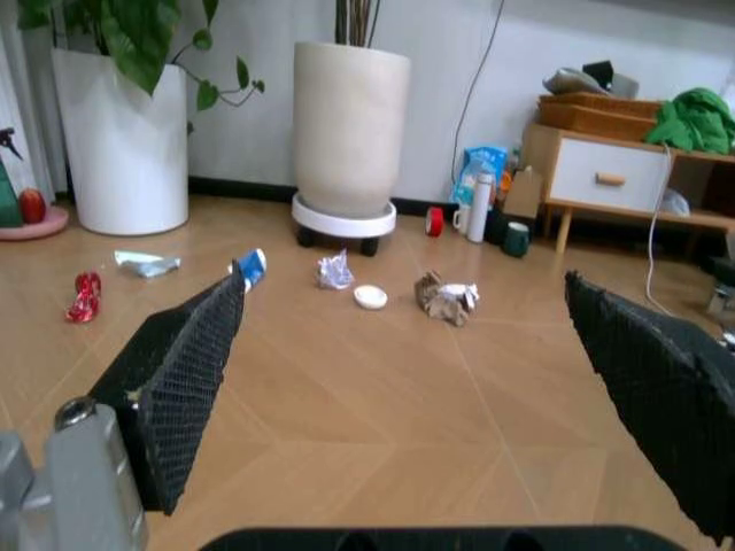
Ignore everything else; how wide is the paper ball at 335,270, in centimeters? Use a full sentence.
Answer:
The span of the paper ball at 335,270 from edge to edge is 9.4 centimeters.
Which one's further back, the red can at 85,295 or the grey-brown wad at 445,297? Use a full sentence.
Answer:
Of the red can at 85,295 and the grey-brown wad at 445,297, the more distant from the viewpoint is the grey-brown wad.
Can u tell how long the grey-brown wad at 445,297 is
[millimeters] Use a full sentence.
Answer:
At its longest, the grey-brown wad at 445,297 measures roughly 178 millimeters.
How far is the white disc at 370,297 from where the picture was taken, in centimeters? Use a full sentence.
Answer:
The white disc at 370,297 is at a depth of 104.1 centimeters.
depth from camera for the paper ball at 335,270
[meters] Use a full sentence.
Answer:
The paper ball at 335,270 is at a depth of 1.082 meters.
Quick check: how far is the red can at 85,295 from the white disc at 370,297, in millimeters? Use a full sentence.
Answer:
The Euclidean distance from the red can at 85,295 to the white disc at 370,297 measures 689 millimeters.
